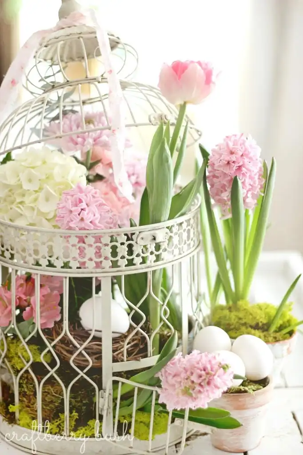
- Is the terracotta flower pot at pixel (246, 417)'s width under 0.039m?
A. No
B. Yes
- A. No
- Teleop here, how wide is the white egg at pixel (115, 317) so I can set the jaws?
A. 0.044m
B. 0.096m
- A. 0.044m
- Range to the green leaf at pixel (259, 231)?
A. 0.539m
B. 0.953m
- B. 0.953m
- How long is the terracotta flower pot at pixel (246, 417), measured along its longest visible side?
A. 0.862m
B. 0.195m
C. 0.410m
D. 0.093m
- D. 0.093m
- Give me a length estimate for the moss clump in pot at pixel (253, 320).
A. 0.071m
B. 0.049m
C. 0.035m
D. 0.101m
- D. 0.101m
